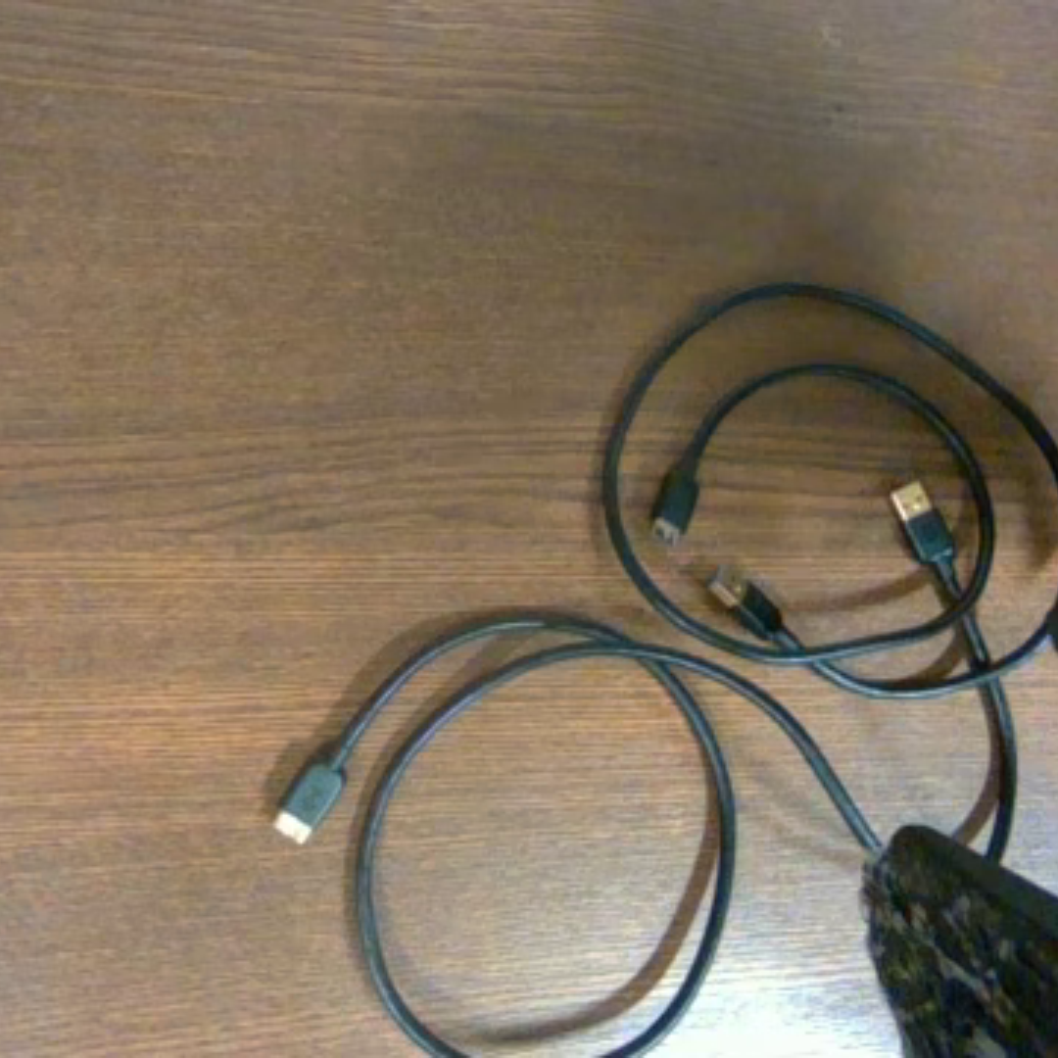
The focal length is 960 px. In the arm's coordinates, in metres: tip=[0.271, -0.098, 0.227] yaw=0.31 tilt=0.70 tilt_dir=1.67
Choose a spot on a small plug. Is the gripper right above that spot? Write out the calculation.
Small plug: at (312, 792)
Where the gripper would land: (310, 784)
Gap right in the image ≈ 0.001 m
Gap up in the image ≈ -0.003 m
Image right, in the arm's axes = (cos(yaw), sin(yaw)) = (cos(0.31), sin(0.31)) = (0.952, 0.305)
Image up, in the arm's axes = (-sin(yaw), cos(yaw)) = (-0.305, 0.952)
Move = gap right * image right + gap up * image up = 0.001 * (0.952, 0.305) + (-0.003) * (-0.305, 0.952) = (0.002, -0.003) m
New position = tip + move = (0.271, -0.098) + (0.002, -0.003) = (0.273, -0.101) m
Distance to move = sqrt(0.002^2 + (-0.003)^2) = 0.004 m
Lined up (within 0.02 m)? 0.004 < 0.02, so yes
